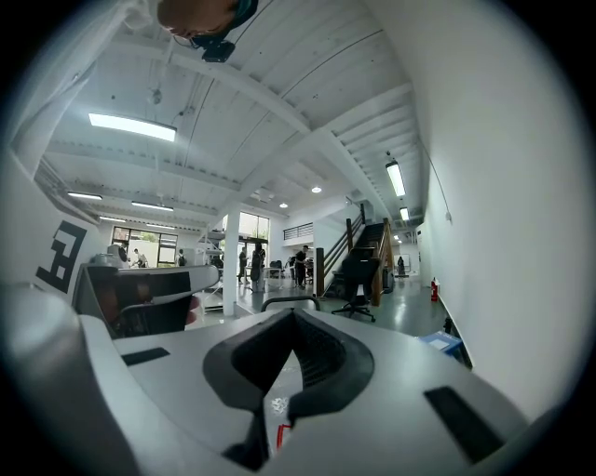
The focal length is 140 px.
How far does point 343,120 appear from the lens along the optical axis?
1.347 meters

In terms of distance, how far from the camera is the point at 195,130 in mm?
1419

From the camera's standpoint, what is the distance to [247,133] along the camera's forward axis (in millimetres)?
1605

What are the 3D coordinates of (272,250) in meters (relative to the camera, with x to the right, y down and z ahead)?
(-0.674, 0.281, 3.867)

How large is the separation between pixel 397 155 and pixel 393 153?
0.089 metres

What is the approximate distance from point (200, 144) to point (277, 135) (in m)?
1.206

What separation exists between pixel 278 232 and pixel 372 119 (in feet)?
11.024

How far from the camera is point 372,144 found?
174.9 centimetres

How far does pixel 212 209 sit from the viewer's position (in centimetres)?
334.7

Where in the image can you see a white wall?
(503,232)

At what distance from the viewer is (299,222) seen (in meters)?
3.867

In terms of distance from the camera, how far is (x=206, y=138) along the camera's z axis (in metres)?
1.589

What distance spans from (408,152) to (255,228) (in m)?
3.852

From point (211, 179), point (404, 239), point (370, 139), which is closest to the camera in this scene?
point (370, 139)

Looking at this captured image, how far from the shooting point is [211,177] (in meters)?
2.301

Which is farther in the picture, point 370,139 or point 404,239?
point 404,239

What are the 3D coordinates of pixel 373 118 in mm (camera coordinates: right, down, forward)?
(988, -1565, 1335)

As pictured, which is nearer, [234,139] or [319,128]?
[319,128]
